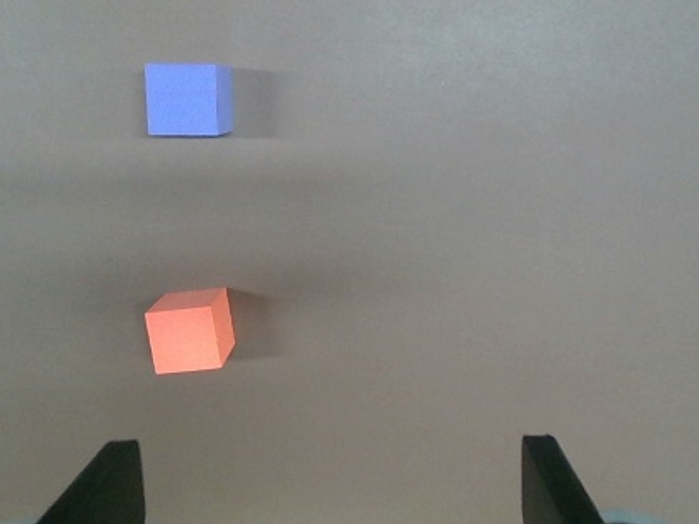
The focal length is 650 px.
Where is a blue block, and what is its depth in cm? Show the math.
Position in the image: (188, 95)
Edges: (188, 64), (188, 135)
Apparent span = 135 - 64 = 71 px
True span ≈ 6.0 cm
Distance = focal length · true span / apparent span = 650 · 6.0 / 71 = 54.9 cm
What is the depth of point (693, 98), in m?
0.60
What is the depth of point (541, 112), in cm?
60.2
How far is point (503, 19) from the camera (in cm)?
58.4
